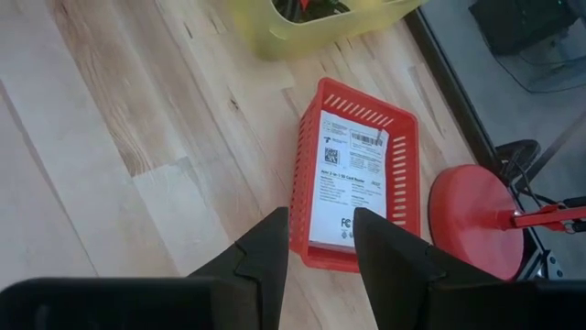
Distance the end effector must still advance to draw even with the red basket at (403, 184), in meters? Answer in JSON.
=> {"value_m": 0.160}
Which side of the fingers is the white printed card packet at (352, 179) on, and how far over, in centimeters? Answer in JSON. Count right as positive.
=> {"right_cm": 4.1}
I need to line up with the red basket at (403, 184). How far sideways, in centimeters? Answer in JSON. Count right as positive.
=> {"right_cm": 9.2}
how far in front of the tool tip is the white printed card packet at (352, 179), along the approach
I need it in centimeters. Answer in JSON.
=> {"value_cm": 14.7}
